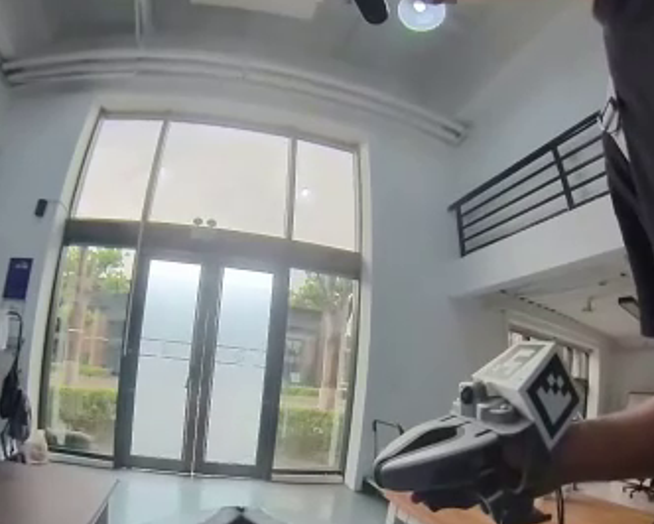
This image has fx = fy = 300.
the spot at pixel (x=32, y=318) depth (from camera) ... 1984 millimeters.
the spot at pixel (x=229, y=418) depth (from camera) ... 2654 millimeters.
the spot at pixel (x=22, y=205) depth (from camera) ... 2327 millimeters.
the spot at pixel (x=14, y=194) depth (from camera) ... 2333 millimeters.
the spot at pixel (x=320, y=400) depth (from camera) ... 3093 millimeters.
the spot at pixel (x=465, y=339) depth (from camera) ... 3737 millimeters.
